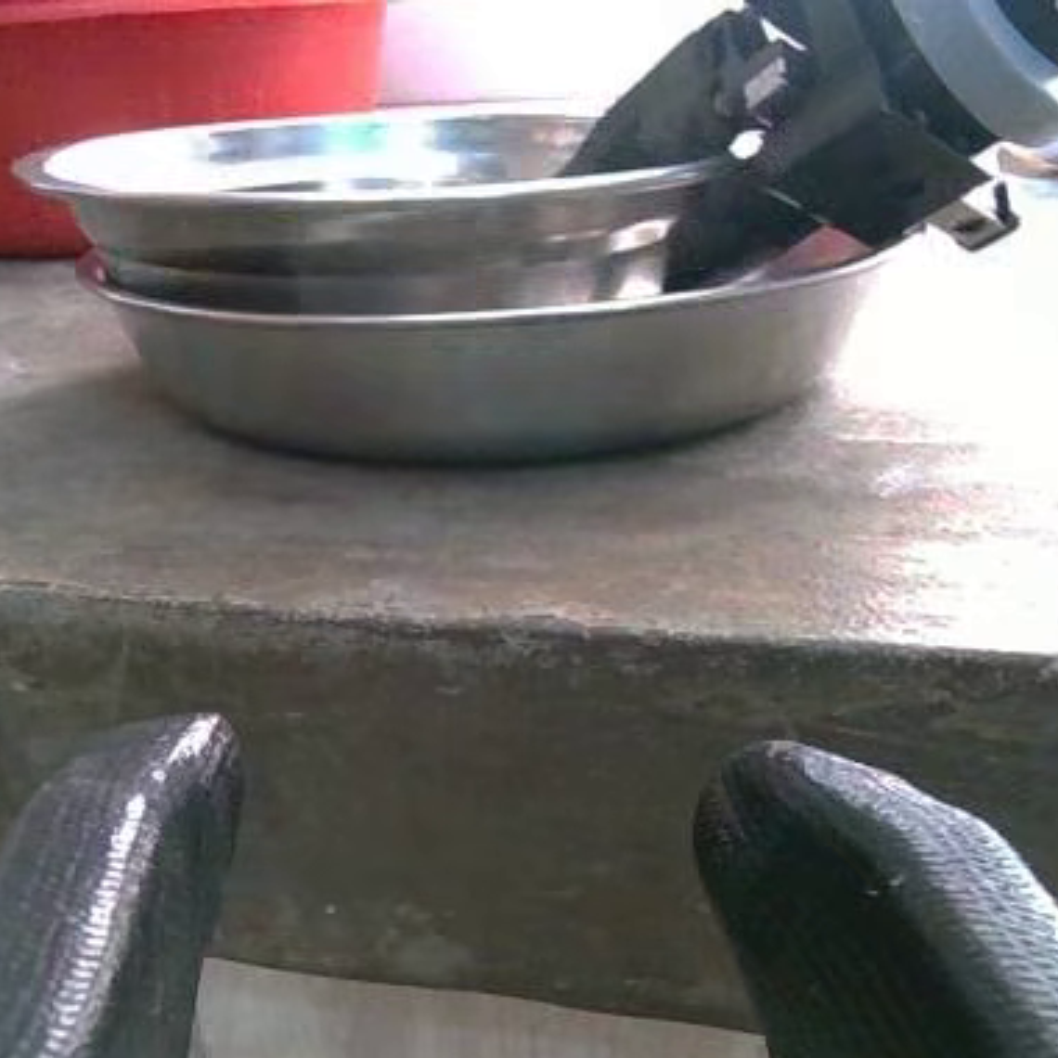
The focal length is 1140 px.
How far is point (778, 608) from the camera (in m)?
0.162
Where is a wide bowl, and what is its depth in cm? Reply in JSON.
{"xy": [477, 388], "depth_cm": 20.8}
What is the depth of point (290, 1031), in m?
0.245
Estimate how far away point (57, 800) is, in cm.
7.9
